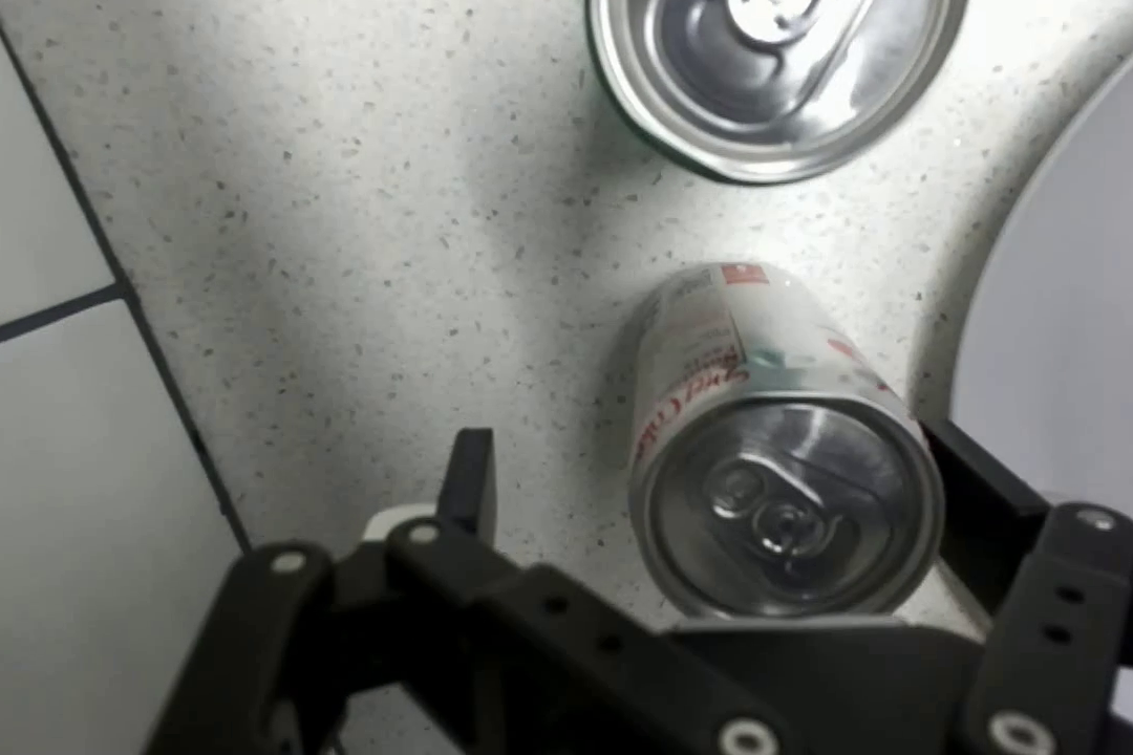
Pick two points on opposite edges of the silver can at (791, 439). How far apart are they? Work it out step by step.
Real size ≈ 5.1 cm
Endpoints: (634, 439), (923, 439)
Size in the image = 923 − 634 = 289 px
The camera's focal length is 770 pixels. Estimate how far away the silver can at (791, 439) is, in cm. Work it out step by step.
Distance from the camera = focal length × real size / size in the image = 770 × 5.1 / 289 = 13.6 cm
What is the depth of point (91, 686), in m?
0.204
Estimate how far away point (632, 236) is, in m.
0.228
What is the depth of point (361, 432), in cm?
25.9
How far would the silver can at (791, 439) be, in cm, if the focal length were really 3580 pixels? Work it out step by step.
Distance from the camera = focal length × real size / size in the image = 3580 × 5.1 / 289 = 63.2 cm
